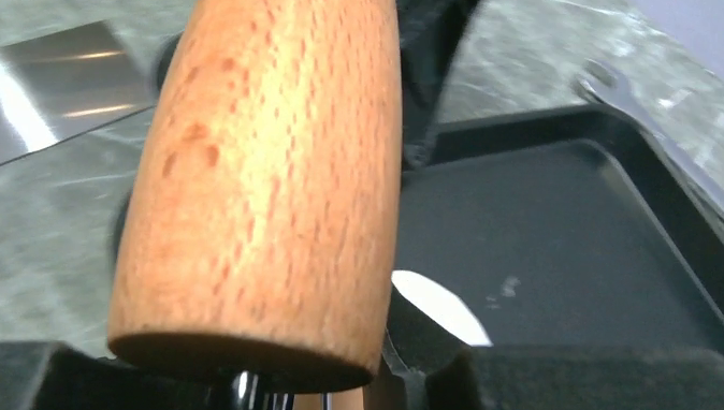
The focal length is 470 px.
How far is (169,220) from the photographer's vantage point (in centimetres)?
5.4

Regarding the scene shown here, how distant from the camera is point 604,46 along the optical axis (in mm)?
415

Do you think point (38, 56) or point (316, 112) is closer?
point (316, 112)

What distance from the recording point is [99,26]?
27.1cm

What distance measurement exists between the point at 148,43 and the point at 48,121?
77mm

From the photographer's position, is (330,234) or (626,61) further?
(626,61)

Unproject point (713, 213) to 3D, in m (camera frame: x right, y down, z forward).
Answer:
(0.252, 0.006, 0.344)

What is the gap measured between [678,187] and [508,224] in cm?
12.5

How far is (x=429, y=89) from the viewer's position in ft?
0.814

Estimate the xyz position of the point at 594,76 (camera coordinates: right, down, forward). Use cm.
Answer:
(18.4, -10.2, 37.7)

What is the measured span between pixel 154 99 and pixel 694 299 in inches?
13.73

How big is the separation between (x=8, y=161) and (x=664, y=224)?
389 mm

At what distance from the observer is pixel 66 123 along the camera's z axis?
23.5cm

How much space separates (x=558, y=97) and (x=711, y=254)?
0.147m

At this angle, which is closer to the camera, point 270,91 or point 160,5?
point 270,91

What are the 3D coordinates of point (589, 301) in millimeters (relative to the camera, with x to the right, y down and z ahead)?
(131, 56, 275)

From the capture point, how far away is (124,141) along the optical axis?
0.785 ft

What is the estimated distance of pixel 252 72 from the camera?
0.061 m

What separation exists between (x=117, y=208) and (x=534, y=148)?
26.1 cm

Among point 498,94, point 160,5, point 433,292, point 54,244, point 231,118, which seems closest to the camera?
point 231,118

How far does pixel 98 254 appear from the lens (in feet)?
0.683

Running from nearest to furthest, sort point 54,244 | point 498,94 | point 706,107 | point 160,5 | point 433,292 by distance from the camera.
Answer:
point 54,244 → point 433,292 → point 160,5 → point 498,94 → point 706,107

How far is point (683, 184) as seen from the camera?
0.313 m
